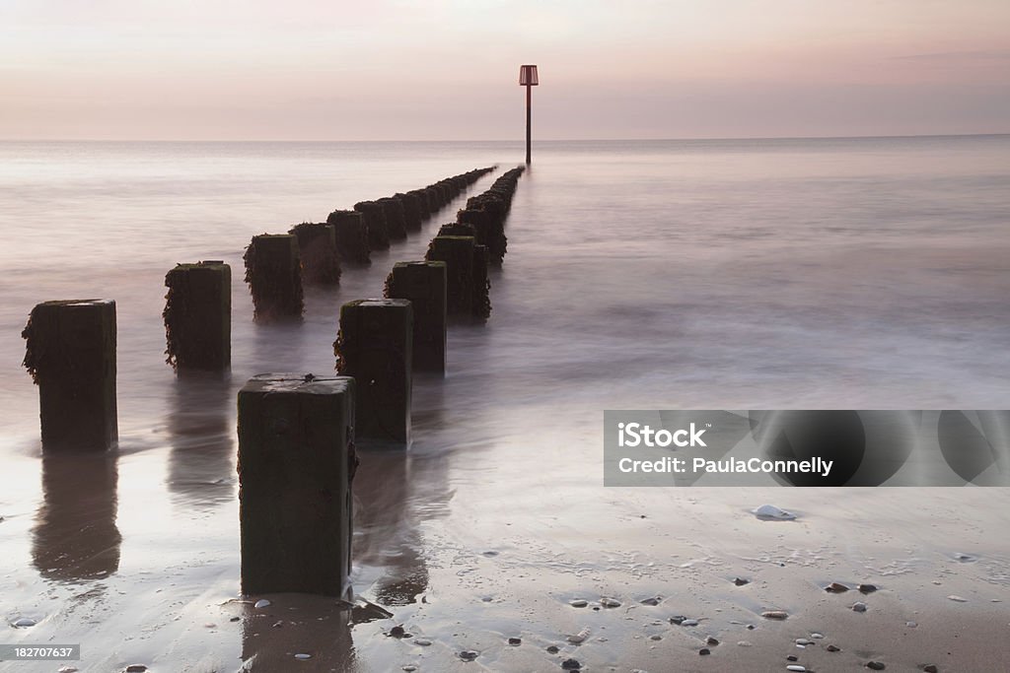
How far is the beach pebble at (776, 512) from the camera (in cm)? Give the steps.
Edge pixels: (752, 513), (795, 514)
Actual size ≈ 16.4 cm
Size in pixels = √((795 - 752)² + (514 - 513)²) = 43 px
Focal length ≈ 1110 px
Distance = focal length · actual size / size in pixels = 1110 · 16.4 / 43 = 423.3 cm
